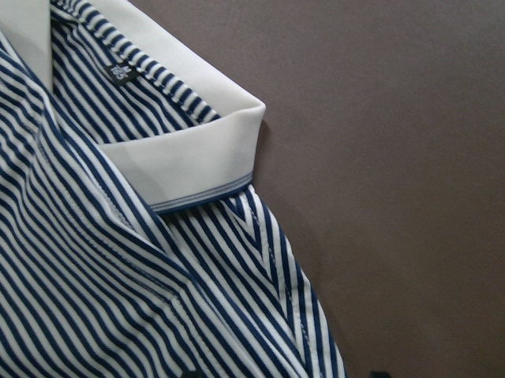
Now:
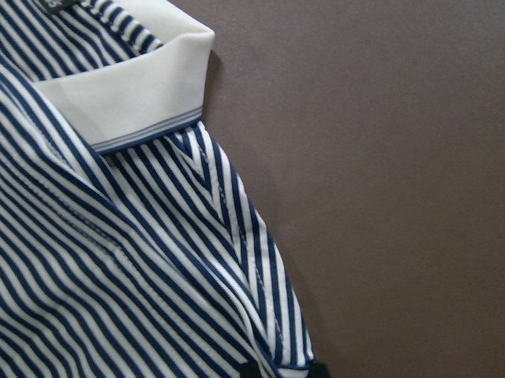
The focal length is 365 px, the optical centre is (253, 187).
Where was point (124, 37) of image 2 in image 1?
[183, 107]
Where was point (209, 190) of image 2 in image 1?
[259, 250]
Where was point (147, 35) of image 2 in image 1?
[205, 107]
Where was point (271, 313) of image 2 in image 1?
[316, 366]
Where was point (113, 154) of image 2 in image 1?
[171, 214]
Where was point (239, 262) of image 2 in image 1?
[285, 317]
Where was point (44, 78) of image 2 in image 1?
[107, 139]
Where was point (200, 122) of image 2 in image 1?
[250, 185]
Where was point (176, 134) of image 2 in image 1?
[230, 197]
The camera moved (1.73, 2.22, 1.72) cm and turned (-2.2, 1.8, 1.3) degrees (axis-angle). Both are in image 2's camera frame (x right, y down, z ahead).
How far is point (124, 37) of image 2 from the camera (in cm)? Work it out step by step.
In image 1: (183, 107)
Lens distortion: small
Without the rotation = (183, 107) rotated by (2.2, -1.8, -1.3) degrees = (168, 93)
Shift in y = 93 - 37 = 56 px
Pixels from centre = 93 - 187 = -94 px
Depth = (focal length * move down - pixels from centre * move ahead) / shift = (365 * 2.22 - (-94) * 1.72) / 56 = (810.3 - (-161.68)) / 56 = 971.98 / 56 = 17.4 cm
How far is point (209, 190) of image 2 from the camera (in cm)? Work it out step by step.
In image 1: (259, 250)
Lens distortion: small
Without the rotation = (259, 250) rotated by (2.2, -1.8, -1.3) degrees = (249, 236)
Shift in y = 236 - 190 = 46 px
Pixels from centre = 236 - 187 = 49 px
Depth = (focal length * move down - pixels from centre * move ahead) / shift = (365 * 2.22 - 49 * 1.72) / 46 = (810.3 - 84.28) / 46 = 726.02 / 46 = 15.8 cm
